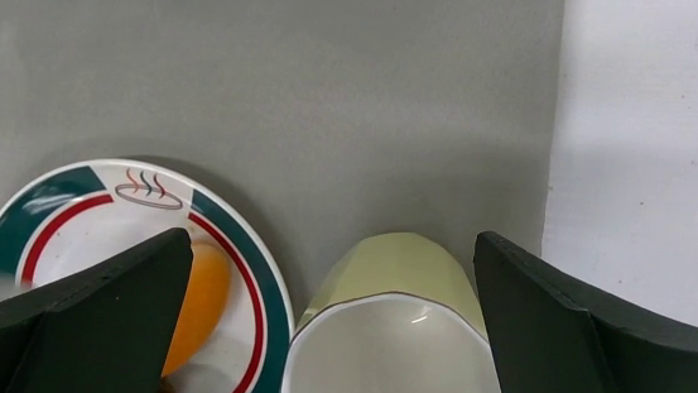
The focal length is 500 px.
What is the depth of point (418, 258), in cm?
22.0
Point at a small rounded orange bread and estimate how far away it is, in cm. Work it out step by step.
Pixel: (207, 288)
Opposite edges: (189, 359), (215, 247)
Apparent size = √((215 - 189)² + (359 - 247)²) = 115 px
Real size ≈ 6.4 cm
Depth = focal length × real size / apparent size = 500 × 6.4 / 115 = 27.8 cm
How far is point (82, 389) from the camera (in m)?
0.09
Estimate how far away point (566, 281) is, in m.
0.10
